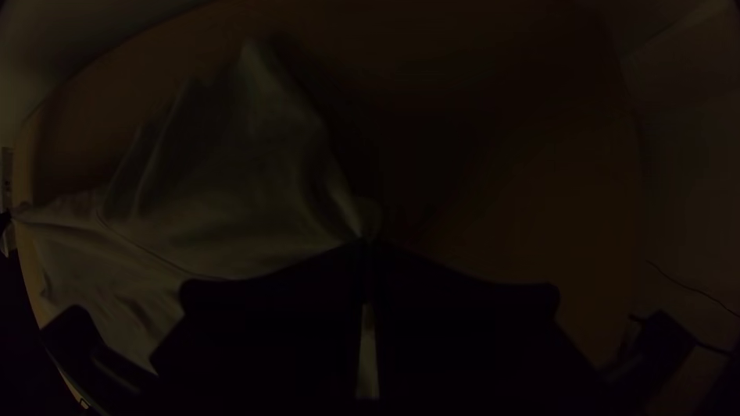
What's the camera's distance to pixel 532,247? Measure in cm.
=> 18.3
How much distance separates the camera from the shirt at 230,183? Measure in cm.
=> 13.7
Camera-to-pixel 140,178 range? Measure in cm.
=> 13.7
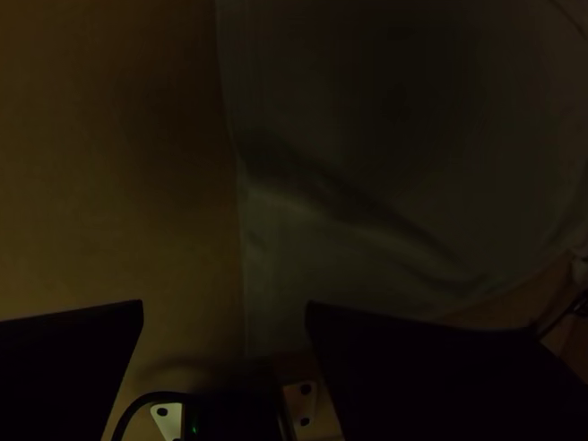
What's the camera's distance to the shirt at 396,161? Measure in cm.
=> 16.5
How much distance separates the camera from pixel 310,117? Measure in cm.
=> 14.5
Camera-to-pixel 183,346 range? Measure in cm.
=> 15.9
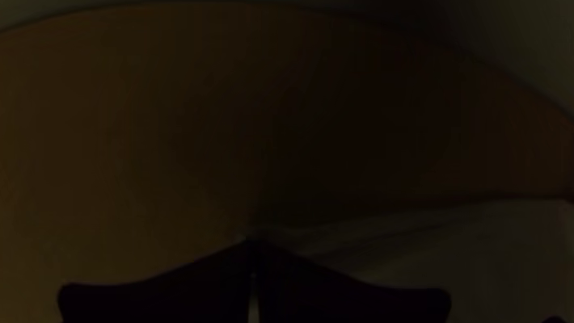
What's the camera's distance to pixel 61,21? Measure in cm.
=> 13.2
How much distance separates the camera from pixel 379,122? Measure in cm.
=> 15.4
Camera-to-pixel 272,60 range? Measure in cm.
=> 15.1
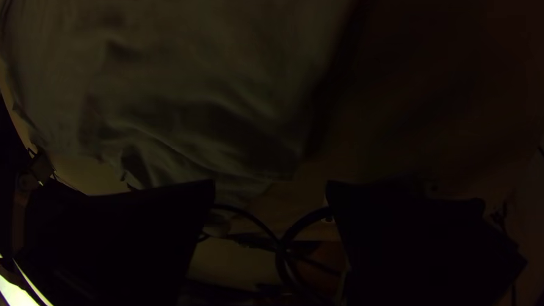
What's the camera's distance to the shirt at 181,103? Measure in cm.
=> 12.8
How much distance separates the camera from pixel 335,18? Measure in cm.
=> 8.1
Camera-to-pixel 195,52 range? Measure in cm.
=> 10.2
